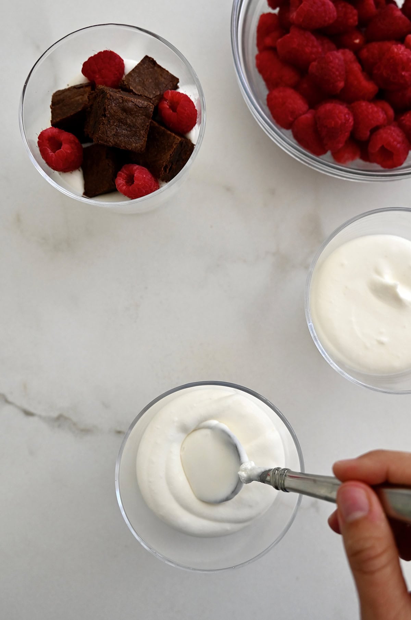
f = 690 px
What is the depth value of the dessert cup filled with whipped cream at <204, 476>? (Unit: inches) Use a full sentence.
The z-distance from the camera to the dessert cup filled with whipped cream at <204, 476> is 12.7 inches.
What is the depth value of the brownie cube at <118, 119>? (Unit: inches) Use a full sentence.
The z-distance from the camera to the brownie cube at <118, 119> is 13.0 inches.
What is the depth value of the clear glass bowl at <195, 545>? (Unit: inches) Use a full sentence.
The z-distance from the camera to the clear glass bowl at <195, 545> is 13.2 inches.
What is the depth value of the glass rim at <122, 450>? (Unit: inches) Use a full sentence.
The z-distance from the camera to the glass rim at <122, 450> is 13.2 inches.
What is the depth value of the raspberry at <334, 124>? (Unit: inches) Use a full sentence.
The z-distance from the camera to the raspberry at <334, 124> is 13.0 inches.
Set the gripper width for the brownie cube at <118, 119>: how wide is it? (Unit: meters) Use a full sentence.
The breadth of the brownie cube at <118, 119> is about 0.028 meters.
